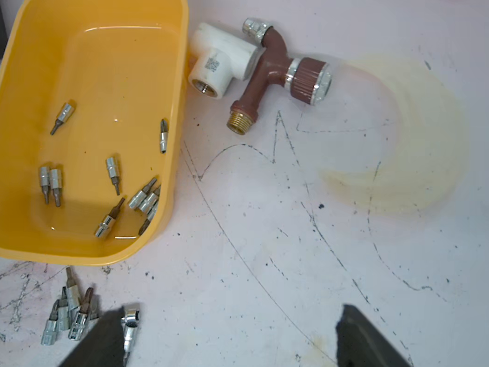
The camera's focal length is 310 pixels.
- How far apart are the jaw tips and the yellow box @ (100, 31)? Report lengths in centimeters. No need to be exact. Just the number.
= 34
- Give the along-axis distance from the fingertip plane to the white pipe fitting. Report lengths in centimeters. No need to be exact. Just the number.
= 24
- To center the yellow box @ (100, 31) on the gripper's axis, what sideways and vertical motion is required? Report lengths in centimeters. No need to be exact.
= left by 15, then up by 4
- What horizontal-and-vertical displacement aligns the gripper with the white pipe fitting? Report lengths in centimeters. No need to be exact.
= left by 0, then up by 3
